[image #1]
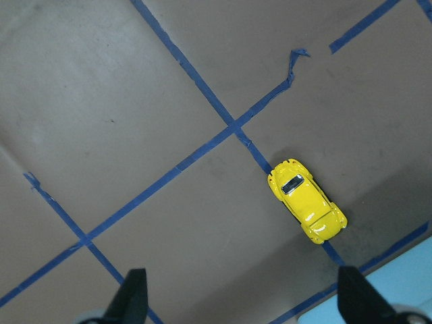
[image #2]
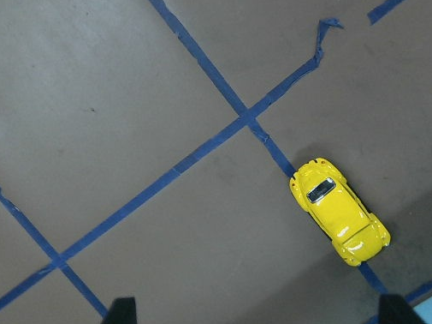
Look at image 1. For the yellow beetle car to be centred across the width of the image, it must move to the left.
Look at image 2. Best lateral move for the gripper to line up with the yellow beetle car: right.
